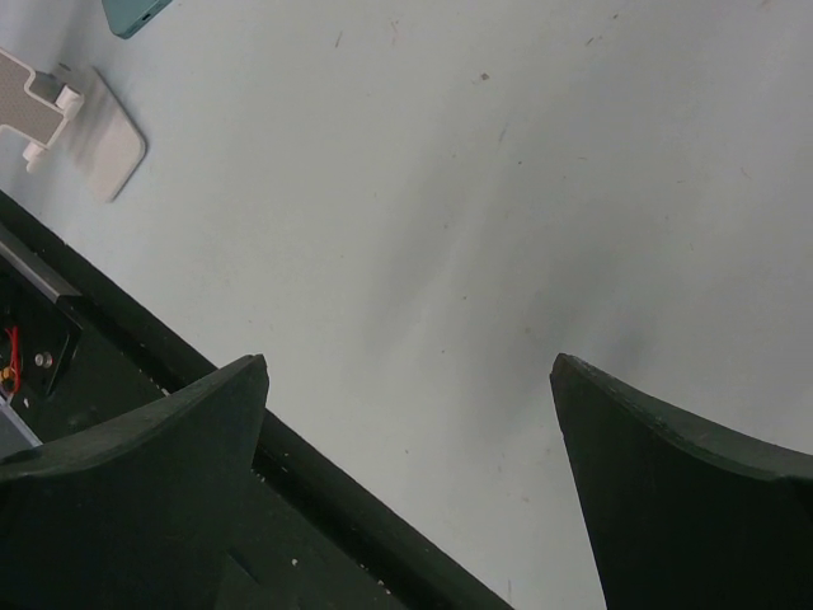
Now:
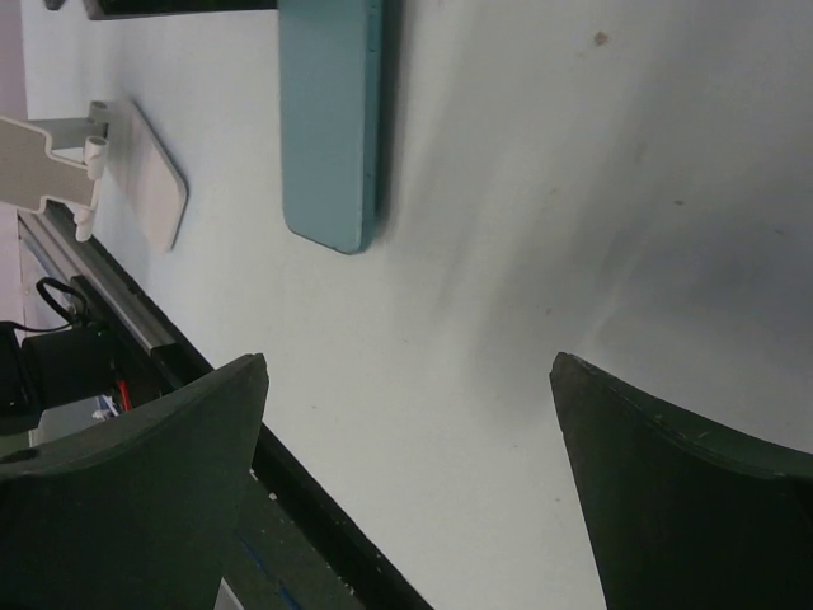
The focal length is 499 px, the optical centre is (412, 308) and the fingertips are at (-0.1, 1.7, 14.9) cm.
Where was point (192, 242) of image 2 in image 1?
[136, 196]
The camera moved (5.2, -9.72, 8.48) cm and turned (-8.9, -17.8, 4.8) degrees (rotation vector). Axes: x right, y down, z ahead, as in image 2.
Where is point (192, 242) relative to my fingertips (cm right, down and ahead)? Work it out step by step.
Same point in image 1: (136, 196)
Lens distortion: small
Corrected for the turn = (136, 196) rotated by (8.9, 17.8, -4.8) degrees = (296, 145)
Shift in x = 296 - 192 = 104 px
Pixels from centre = 296 - 412 = -116 px
Depth = (focal length * move right - pixels from centre * move ahead) / shift = (499 * 5.2 - (-116) * 8.48) / 104 = (2594.8 - (-983.68)) / 104 = 3578.48 / 104 = 34.4 cm
Right of the camera = (x - centre x) * depth / focal length = (192 - 412) * 34.4 / 499 = -15.2 cm
Down from the camera = (y - centre y) * depth / focal length = (242 - 308) * 34.4 / 499 = -4.5 cm
Offset = (right, down, depth) - fingertips = (-15.2, -4.5, 34.4) - (-0.1, 1.7, 14.9) = (-15.1, -6.2, 19.5) cm
Between the fingers? no
